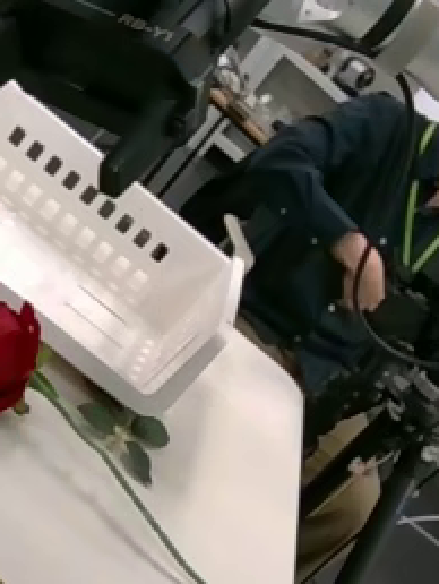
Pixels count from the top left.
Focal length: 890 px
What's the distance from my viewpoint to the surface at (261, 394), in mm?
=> The camera is 1095 mm from the surface at (261, 394).
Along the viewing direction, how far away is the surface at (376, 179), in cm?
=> Somewhere near 188 cm.
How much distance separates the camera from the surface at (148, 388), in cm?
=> 81 cm or so.
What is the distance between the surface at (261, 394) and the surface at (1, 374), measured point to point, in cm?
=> That's roughly 51 cm.
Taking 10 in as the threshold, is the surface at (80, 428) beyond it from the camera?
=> Yep.
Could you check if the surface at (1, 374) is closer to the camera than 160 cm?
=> Yep.
